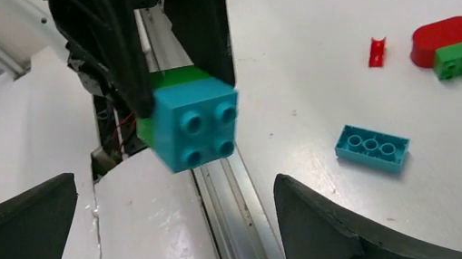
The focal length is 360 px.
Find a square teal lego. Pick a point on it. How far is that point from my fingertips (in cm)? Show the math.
Where the fingertips would meet: pixel (173, 181), depth ≈ 14.9 cm
Square teal lego: pixel (194, 111), depth ≈ 13.8 cm
Ahead = object depth − fingertip depth = 13.8 − 14.9 = -1.1 cm
Right of the fingertips ≈ 0.9 cm
Down from the fingertips ≈ -2.8 cm
Distance = √(ahead² + right² + down²) = √((-1.1)² + 0.9² + (-2.8)²) = 3.1 cm
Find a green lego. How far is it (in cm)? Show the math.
Pixel: (453, 57)
Edges: (452, 44), (452, 77)
Apparent size = 77 − 44 = 33 px
Real size ≈ 3.4 cm
Distance from the camera = focal length × real size / apparent size = 360 × 3.4 / 33 = 37.1 cm
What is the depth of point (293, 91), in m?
0.462
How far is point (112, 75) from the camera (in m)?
0.154
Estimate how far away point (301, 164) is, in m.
0.407
